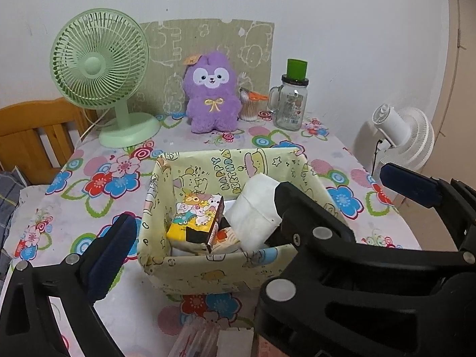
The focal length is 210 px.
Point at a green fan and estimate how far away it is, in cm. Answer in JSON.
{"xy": [99, 54], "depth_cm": 30.0}
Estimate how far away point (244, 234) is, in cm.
23.7
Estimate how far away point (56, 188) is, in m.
0.333
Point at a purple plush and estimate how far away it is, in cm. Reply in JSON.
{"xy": [210, 82], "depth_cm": 48.4}
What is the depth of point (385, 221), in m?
0.269
